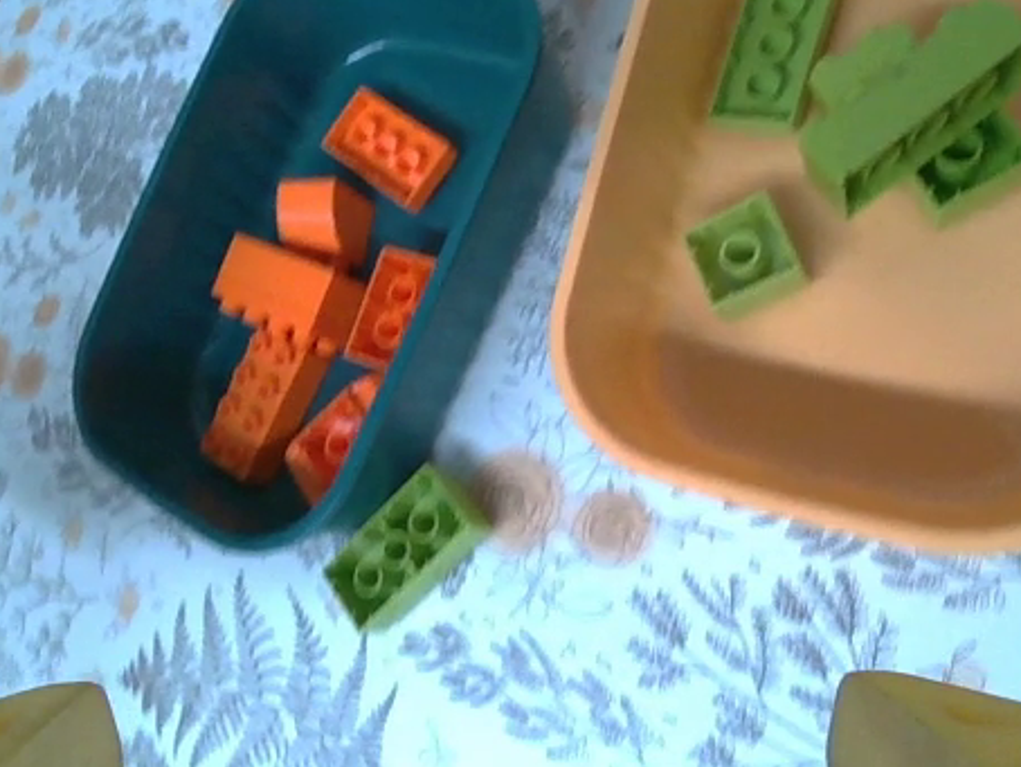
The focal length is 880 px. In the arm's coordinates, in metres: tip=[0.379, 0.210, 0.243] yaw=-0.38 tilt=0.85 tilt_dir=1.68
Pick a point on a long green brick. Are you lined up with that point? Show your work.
Long green brick: pixel (864, 147)
Spot straight below the gripper: (795, 663)
Offset right in the image ≈ 0.045 m
Offset up in the image ≈ 0.142 m
Image right, in the arm's axes = (cos(yaw), sin(yaw)) = (cos(-0.38), sin(-0.38)) = (0.929, -0.371)
Image up, in the arm's axes = (-sin(yaw), cos(yaw)) = (0.371, 0.929)
Move = offset right × image right + offset up × image up = 0.045 × (0.929, -0.371) + 0.142 × (0.371, 0.929) = (0.094, 0.115) m
Target = tip + move = (0.379, 0.210) + (0.094, 0.115) = (0.473, 0.325) m
Length of the move = √(0.094² + 0.115²) = 0.149 m
Lined up (within 0.02 m)? 0.149 ≥ 0.02, so no
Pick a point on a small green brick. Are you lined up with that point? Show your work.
Small green brick: pixel (743, 255)
Spot straight below the gripper: (795, 663)
Offset right in the image ≈ 0.001 m
Offset up in the image ≈ 0.136 m
Image right, in the arm's axes = (cos(yaw), sin(yaw)) = (cos(-0.38), sin(-0.38)) = (0.929, -0.371)
Image up, in the arm's axes = (-sin(yaw), cos(yaw)) = (0.371, 0.929)
Move = offset right × image right + offset up × image up = 0.001 × (0.929, -0.371) + 0.136 × (0.371, 0.929) = (0.051, 0.126) m
Target = tip + move = (0.379, 0.210) + (0.051, 0.126) = (0.430, 0.336) m
Length of the move = √(0.051² + 0.126²) = 0.136 m
Lined up (within 0.02 m)? 0.136 ≥ 0.02, so no
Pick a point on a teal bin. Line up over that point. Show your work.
Teal bin: pixel (423, 23)
Spot straight below the gripper: (795, 663)
Offset right in the image ≈ -0.125 m
Offset up in the image ≈ 0.277 m
Image right, in the arm's axes = (cos(yaw), sin(yaw)) = (cos(-0.38), sin(-0.38)) = (0.929, -0.371)
Image up, in the arm's axes = (-sin(yaw), cos(yaw)) = (0.371, 0.929)
Move = offset right × image right + offset up × image up = -0.125 × (0.929, -0.371) + 0.277 × (0.371, 0.929) = (-0.013, 0.304) m
Target = tip + move = (0.379, 0.210) + (-0.013, 0.304) = (0.366, 0.514) m
Length of the move = √((-0.013)² + 0.304²) = 0.304 m
Lined up before moving (within 0.02 m)? 0.304 ≥ 0.02, so no
